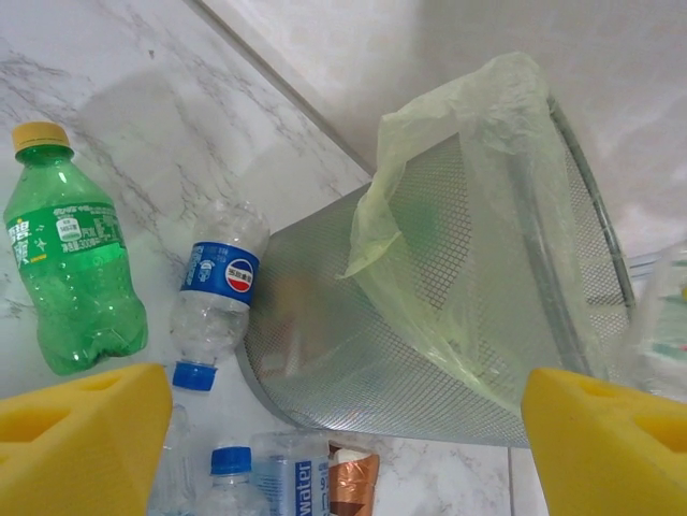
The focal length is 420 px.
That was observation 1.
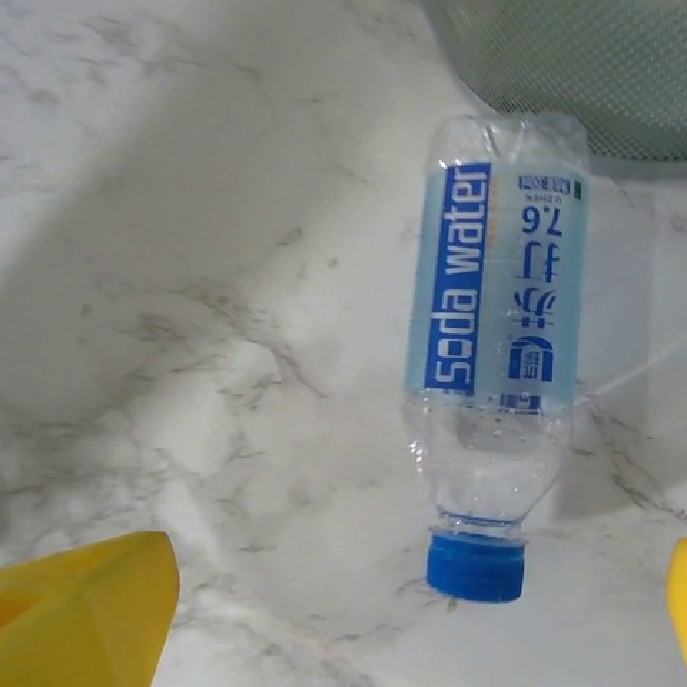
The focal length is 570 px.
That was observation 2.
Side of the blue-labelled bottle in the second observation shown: right.
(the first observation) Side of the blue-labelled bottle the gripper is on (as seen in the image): right
